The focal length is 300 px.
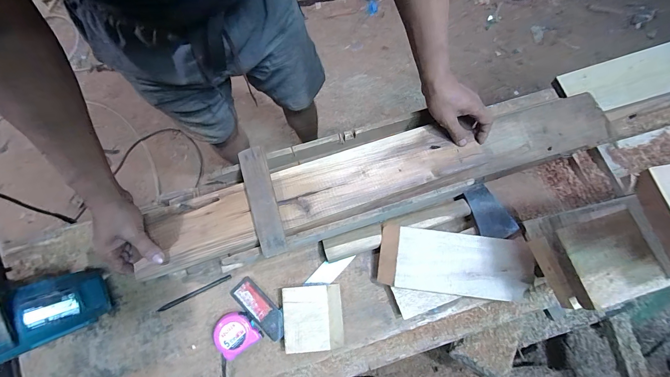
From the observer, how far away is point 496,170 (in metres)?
0.557

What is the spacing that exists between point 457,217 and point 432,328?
21.7 centimetres

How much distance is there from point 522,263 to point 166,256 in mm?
599

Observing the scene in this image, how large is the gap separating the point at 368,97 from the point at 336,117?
0.633 feet

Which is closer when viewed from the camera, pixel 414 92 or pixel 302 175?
pixel 302 175

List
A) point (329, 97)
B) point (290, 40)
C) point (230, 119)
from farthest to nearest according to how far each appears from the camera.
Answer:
1. point (329, 97)
2. point (230, 119)
3. point (290, 40)

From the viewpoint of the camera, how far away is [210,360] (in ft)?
1.712

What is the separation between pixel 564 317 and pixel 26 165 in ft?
8.006

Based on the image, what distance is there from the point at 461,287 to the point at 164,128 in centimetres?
139.0

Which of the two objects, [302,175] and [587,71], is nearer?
[302,175]

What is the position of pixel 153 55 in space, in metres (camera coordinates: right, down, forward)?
(-0.303, -0.222, 0.499)

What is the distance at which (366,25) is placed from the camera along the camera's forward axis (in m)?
1.536

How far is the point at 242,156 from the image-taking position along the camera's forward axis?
522mm

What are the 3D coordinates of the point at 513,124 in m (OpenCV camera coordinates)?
(0.360, -0.128, 0.603)

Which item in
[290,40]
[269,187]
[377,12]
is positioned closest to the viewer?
[269,187]

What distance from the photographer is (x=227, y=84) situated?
0.707 meters

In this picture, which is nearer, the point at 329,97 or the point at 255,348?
the point at 255,348

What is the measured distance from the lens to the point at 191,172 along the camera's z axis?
1.298m

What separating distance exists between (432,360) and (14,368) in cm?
92.2

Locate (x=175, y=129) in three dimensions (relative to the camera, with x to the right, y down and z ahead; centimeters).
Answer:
(-72.8, -26.8, 136.2)

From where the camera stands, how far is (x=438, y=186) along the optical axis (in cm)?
53.5

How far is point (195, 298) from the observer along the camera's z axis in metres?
0.551

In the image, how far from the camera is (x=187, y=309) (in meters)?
0.546
